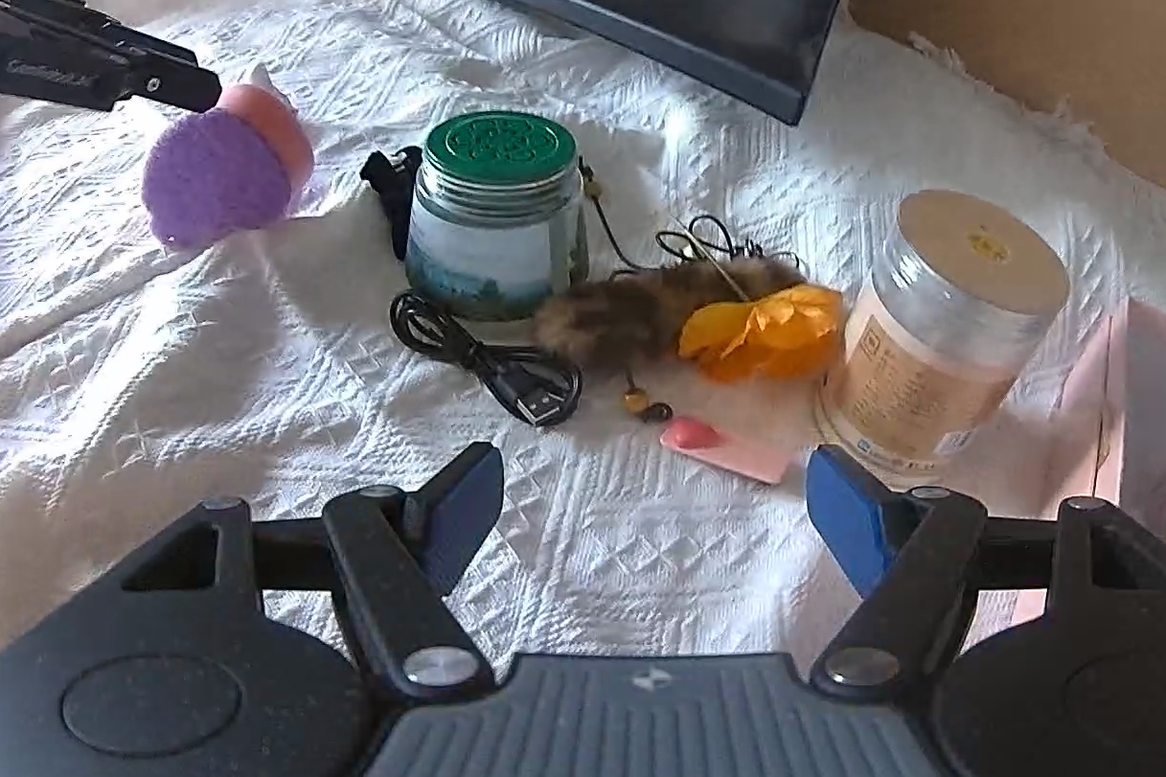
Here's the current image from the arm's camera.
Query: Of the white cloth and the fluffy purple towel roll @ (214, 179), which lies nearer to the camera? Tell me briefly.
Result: Closer: the white cloth
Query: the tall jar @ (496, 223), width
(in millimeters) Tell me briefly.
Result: Around 73 mm, I'd say.
